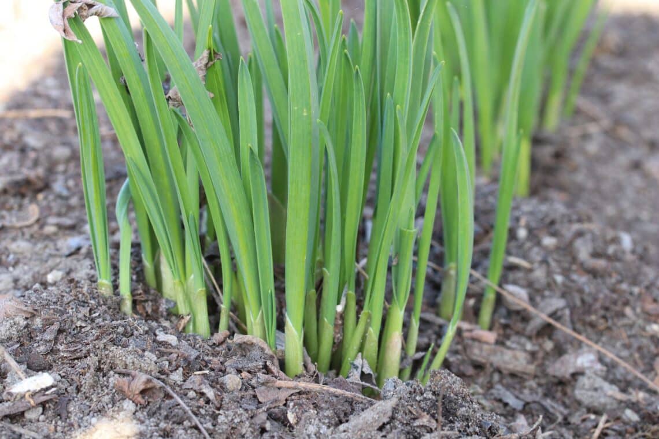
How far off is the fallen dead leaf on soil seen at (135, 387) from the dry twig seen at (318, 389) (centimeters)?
7.7 centimetres

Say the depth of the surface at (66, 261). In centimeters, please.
50.9 centimetres

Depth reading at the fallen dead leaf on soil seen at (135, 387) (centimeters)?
41.9 centimetres

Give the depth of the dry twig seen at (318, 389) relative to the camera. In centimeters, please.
44.0 centimetres

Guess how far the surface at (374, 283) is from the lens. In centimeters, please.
45.5 centimetres

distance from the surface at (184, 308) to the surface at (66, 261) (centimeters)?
7.7 centimetres

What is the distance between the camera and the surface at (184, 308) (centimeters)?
47.1 centimetres

